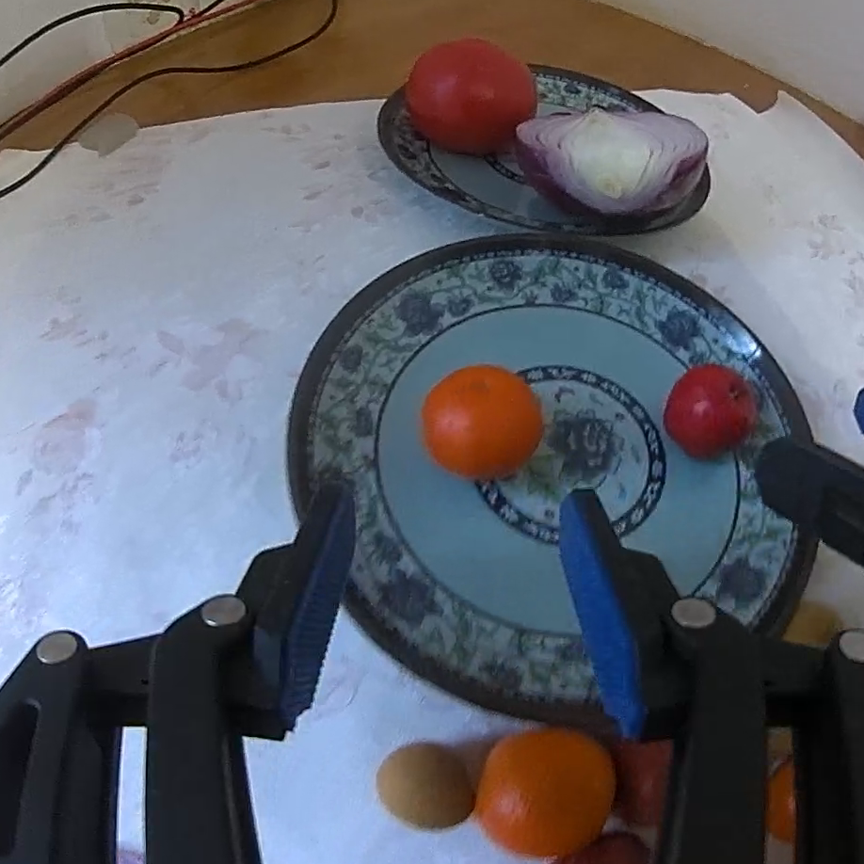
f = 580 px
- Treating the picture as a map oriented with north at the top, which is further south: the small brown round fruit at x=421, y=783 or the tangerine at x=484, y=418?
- the small brown round fruit
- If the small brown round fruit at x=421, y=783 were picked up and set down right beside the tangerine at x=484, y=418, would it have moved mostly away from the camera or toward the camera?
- away from the camera
